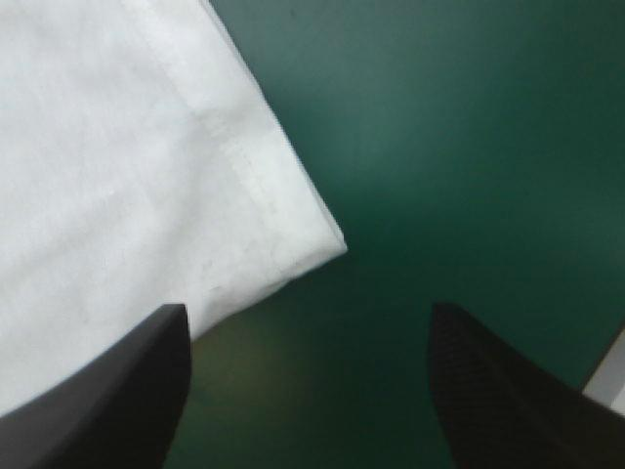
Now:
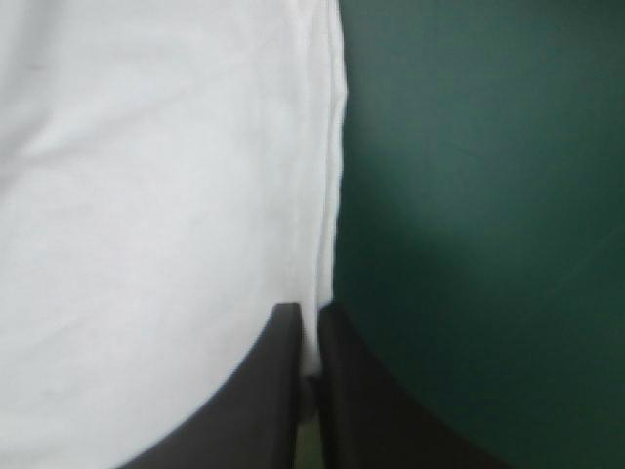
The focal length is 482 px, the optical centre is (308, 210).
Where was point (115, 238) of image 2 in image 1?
out of view
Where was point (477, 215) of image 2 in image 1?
[322, 79]
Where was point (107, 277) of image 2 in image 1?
out of view
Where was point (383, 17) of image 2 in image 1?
out of view
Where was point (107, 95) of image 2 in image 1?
out of view
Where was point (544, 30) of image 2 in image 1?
out of view
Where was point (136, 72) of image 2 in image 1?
out of view
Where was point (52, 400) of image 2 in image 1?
out of view
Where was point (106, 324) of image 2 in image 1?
out of view
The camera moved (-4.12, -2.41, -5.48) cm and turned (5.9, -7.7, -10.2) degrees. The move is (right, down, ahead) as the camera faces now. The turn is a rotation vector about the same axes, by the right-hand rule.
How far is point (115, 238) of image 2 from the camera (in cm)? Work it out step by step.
Same point in image 1: out of view, so can't triangulate
Depth by eye ≈ 21.5 cm
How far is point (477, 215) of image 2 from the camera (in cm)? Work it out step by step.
Same point in image 1: (322, 79)
Lens distortion: small
With the camera's turn undone = (322, 79) rotated by (-5.9, 7.7, 10.2) degrees = (405, 139)
Shift in y = 139 − 215 = -76 px
Pixels from centre = 139 − 210 = -71 px
Depth = (focal length × move down − pixels from centre × move ahead) / shift = (482 × (-2.41) − (-71) × (-5.48)) / (-76) = (-1161.62 − 389.08) / (-76) = -1550.7 / (-76) = 20.4 cm
